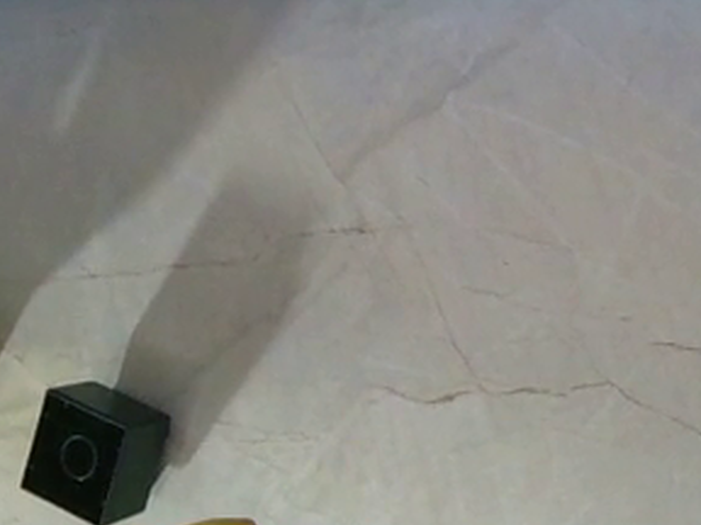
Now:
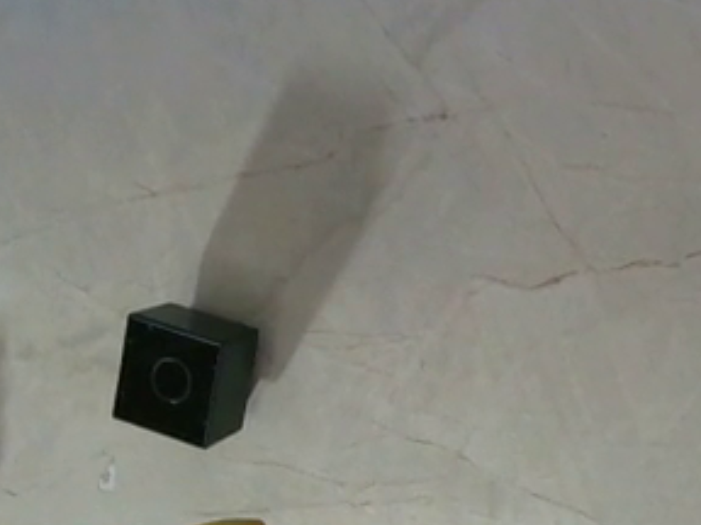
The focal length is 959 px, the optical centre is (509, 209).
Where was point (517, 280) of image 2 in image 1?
[414, 394]
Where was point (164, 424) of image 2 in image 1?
[68, 499]
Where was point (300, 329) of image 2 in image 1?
[211, 419]
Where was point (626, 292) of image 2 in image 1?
[514, 417]
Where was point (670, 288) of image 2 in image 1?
[555, 416]
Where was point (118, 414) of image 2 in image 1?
[26, 485]
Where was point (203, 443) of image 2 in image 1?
[100, 522]
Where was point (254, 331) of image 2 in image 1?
[166, 417]
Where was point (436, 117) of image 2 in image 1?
[355, 231]
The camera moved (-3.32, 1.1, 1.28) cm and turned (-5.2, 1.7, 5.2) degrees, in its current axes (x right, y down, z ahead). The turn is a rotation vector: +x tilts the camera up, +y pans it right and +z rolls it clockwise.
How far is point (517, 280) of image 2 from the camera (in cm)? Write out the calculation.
In image 1: (414, 394)
Lens distortion: small
Without the rotation = (414, 394) rotated by (5.2, -1.7, -5.2) degrees = (400, 315)
Shift in x = 400 − 517 = -117 px
Pixels from centre = 400 − 509 = -109 px
Depth = (focal length × move right − pixels from centre × move ahead) ÷ shift = (959 × (-3.32) − (-109) × 1.28) ÷ (-117) = (-3183.88 − (-139.52)) ÷ (-117) = -3044.36 ÷ (-117) = 26.0 cm
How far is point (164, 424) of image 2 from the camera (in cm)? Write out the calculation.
In image 1: (68, 499)
Lens distortion: small
Without the rotation = (68, 499) rotated by (5.2, -1.7, -5.2) degrees = (69, 449)
Shift in x = 69 − 164 = -95 px
Pixels from centre = 69 − 509 = -440 px
Depth = (focal length × move right − pixels from centre × move ahead) ÷ shift = (959 × (-3.32) − (-440) × 1.28) ÷ (-95) = (-3183.88 − (-563.2)) ÷ (-95) = -2620.68 ÷ (-95) = 27.6 cm
